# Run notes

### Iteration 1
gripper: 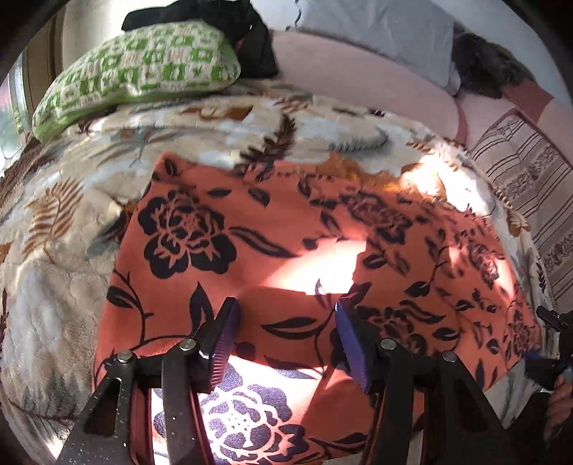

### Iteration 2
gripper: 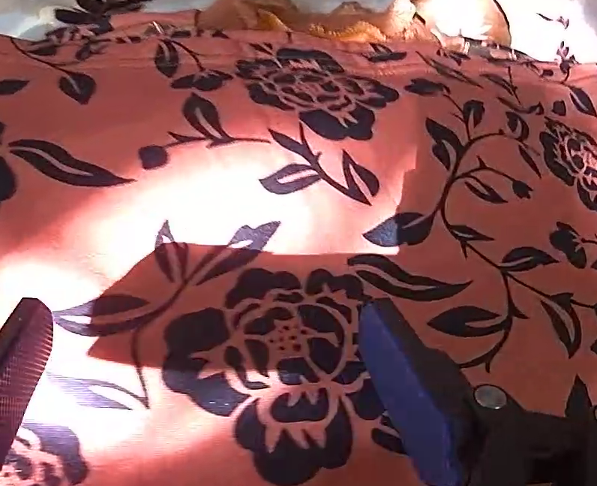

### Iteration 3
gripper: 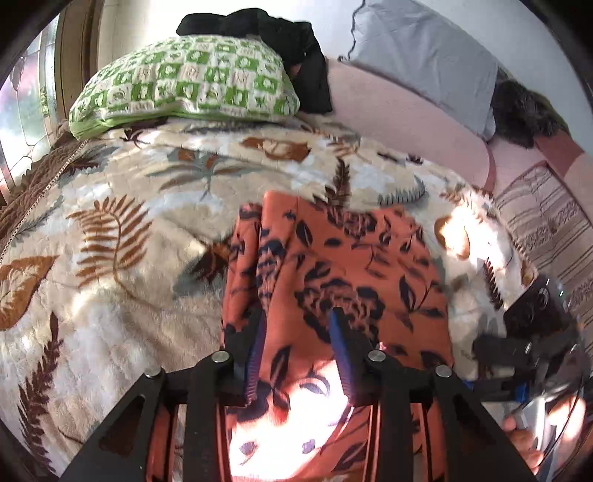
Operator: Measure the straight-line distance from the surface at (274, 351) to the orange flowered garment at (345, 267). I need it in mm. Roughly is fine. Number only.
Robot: 104
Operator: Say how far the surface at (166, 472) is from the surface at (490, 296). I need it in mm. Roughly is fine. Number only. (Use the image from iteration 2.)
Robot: 127
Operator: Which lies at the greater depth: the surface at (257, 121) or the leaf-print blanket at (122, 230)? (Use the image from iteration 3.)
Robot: surface at (257, 121)
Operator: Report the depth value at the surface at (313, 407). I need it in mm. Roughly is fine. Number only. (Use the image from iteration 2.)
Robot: 132
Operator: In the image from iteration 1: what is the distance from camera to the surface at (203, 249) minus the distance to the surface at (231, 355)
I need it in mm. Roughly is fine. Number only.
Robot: 31
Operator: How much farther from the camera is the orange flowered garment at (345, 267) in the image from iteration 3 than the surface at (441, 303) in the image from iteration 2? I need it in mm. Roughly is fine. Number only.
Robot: 47
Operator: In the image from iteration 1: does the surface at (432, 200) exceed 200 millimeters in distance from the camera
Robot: Yes.
